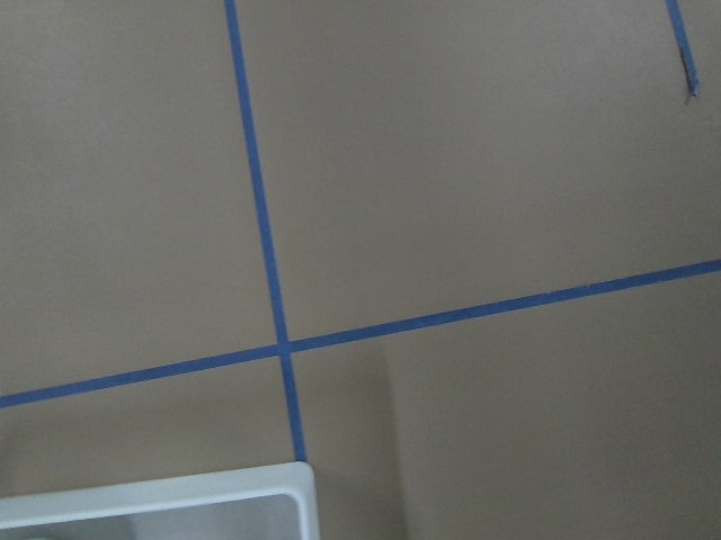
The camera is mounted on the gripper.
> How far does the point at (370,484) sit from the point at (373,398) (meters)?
0.071 meters
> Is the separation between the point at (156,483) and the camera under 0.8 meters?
yes
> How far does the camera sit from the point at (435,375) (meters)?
0.451 meters
